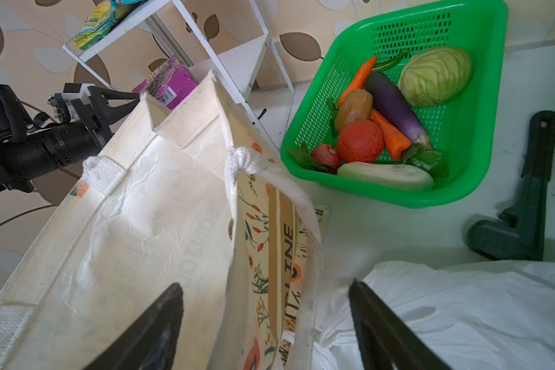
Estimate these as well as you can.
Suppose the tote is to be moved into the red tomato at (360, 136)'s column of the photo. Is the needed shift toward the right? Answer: yes
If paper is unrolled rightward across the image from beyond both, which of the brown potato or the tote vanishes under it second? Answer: the brown potato
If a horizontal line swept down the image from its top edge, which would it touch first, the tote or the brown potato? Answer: the brown potato
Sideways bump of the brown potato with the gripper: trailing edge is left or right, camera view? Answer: left
